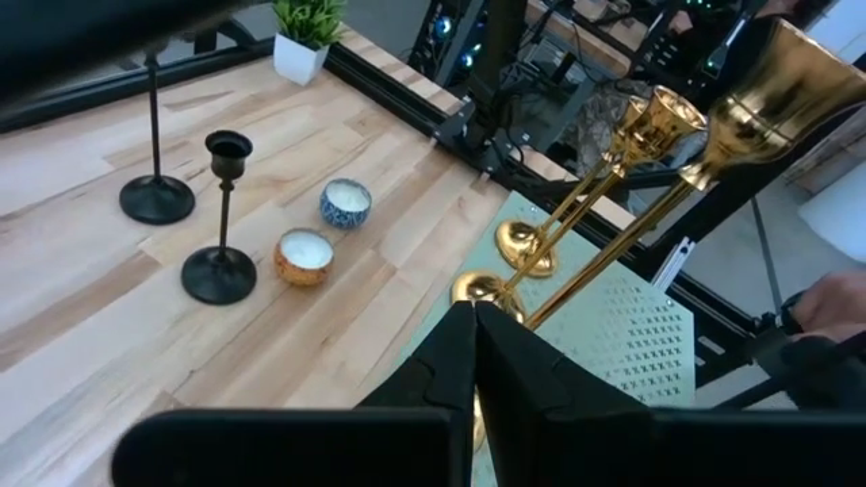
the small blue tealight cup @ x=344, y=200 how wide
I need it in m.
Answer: ~0.062 m
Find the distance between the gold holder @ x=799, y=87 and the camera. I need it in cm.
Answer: ~11.1 cm
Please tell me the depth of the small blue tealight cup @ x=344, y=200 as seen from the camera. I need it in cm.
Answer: ~55.6 cm
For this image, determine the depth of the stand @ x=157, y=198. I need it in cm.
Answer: ~47.1 cm
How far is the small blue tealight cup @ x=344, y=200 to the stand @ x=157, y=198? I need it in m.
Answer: ~0.204 m
